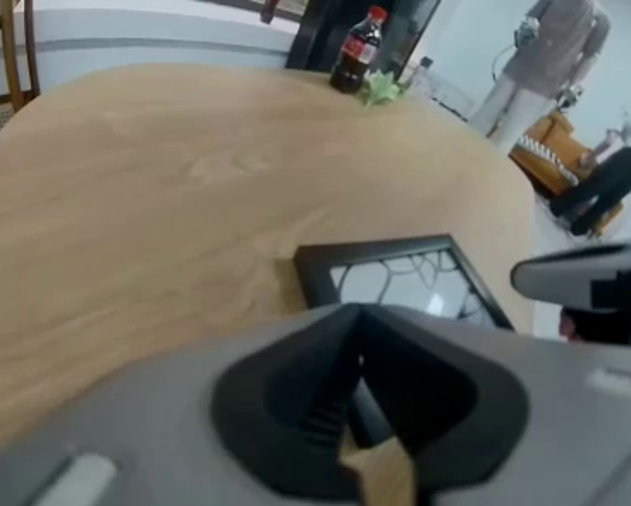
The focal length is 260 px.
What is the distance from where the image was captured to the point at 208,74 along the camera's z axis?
263 millimetres

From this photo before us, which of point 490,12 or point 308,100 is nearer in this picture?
point 308,100

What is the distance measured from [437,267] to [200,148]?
21.5 centimetres

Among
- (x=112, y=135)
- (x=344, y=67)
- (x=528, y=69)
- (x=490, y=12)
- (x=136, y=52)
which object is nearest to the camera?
(x=112, y=135)

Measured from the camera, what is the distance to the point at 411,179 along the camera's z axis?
29.0 cm

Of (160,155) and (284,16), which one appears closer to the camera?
(160,155)

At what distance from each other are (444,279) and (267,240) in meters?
0.137

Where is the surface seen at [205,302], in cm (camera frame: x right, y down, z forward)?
(-5.6, 2.7, 13.6)

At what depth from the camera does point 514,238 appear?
11.97 inches

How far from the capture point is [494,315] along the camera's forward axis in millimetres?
184

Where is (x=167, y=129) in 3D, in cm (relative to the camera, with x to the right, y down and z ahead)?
(-12.8, -9.5, 18.9)

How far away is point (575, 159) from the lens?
6.117 ft

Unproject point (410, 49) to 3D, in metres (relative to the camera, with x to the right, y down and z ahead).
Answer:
(0.409, -0.875, 0.851)

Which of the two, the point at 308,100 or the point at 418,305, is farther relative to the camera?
the point at 308,100

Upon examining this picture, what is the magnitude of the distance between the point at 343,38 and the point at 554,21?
1210 millimetres

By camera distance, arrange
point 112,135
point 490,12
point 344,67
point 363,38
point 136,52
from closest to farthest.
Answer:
point 112,135, point 363,38, point 344,67, point 136,52, point 490,12

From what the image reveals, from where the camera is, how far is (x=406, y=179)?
0.936ft

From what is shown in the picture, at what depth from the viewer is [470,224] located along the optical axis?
0.913ft

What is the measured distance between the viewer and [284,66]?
0.979 metres

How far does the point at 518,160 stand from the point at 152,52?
2915 mm

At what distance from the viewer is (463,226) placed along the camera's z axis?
27.1 centimetres

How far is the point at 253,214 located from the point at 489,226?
0.289 metres

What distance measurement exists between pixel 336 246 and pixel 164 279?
0.336 feet
